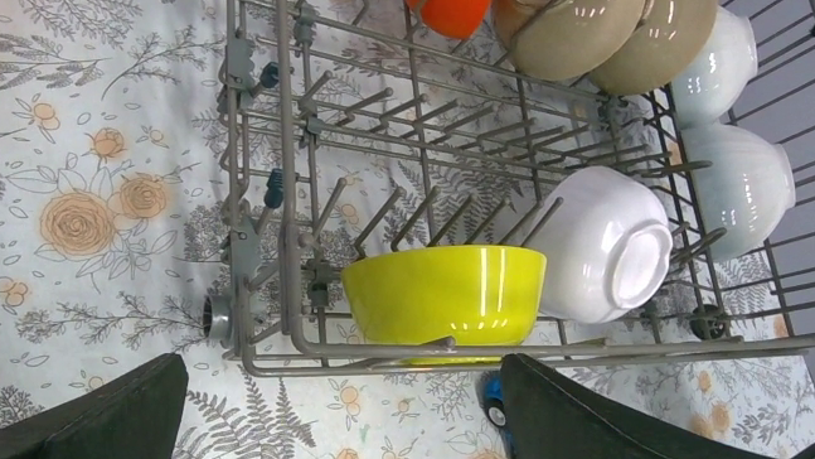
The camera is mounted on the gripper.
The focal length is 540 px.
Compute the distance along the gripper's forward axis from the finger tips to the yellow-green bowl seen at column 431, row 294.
Looks like 0.082 metres.
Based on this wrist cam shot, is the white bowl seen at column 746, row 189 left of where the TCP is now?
no
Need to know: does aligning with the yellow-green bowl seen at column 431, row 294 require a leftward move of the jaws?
no
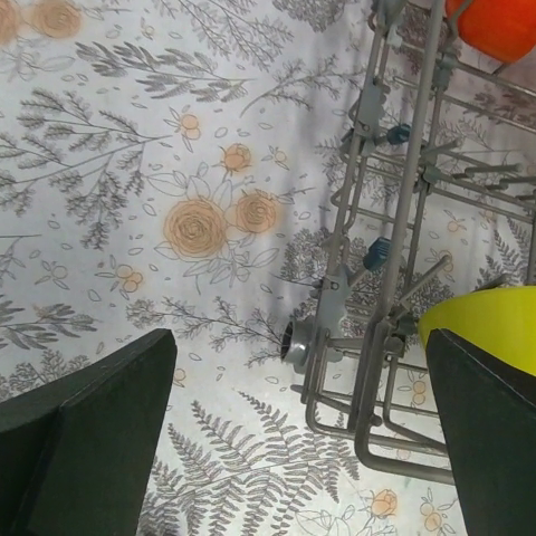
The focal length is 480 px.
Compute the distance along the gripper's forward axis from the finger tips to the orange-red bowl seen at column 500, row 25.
Looks like 0.206 metres.
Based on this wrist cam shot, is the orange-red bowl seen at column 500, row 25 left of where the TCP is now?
no
